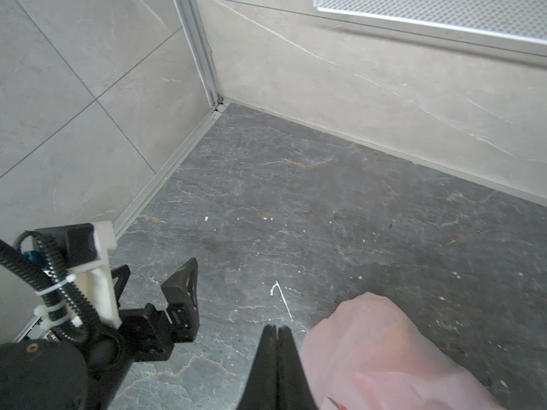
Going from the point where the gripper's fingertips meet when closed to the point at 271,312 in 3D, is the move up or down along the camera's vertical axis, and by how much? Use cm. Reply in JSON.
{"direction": "down", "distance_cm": 12.8}

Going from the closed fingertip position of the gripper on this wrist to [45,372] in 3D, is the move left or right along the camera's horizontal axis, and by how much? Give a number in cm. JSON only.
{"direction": "left", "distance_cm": 12.4}

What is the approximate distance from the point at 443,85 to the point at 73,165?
717 mm

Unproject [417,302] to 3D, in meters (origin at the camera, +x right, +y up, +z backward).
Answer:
(0.250, -0.158, -0.393)

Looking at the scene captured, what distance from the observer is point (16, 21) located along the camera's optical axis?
0.333 metres

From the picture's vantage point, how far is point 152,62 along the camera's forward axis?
20.65 inches

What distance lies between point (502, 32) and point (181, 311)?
0.455 metres

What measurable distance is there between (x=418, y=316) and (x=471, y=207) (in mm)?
250

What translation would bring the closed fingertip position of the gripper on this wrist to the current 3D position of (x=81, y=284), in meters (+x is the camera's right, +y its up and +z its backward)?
(-0.164, -0.013, -0.104)

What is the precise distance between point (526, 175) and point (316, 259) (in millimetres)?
463

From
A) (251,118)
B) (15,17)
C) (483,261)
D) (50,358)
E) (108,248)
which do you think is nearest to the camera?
(50,358)

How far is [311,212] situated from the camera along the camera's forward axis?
1.610 ft

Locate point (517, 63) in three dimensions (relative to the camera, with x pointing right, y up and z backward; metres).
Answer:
(0.377, 0.204, -0.346)

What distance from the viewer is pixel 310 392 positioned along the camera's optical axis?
6.3cm

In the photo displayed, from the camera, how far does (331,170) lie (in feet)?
1.757

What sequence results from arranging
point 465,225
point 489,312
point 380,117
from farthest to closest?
point 380,117, point 465,225, point 489,312

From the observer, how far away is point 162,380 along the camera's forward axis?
37.4 centimetres

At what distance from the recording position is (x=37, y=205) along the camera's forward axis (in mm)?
430

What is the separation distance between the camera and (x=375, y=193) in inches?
19.55

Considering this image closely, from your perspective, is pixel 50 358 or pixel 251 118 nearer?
pixel 50 358

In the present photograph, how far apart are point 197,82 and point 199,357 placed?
0.630 meters

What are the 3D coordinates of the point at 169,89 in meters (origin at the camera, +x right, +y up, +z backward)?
(-0.262, 0.273, -0.586)

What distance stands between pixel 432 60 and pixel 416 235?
29.8cm

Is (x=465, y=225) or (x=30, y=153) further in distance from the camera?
(x=465, y=225)

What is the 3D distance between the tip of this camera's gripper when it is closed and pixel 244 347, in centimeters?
34.2

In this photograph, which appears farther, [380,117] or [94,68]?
[380,117]

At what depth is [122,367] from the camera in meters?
0.205
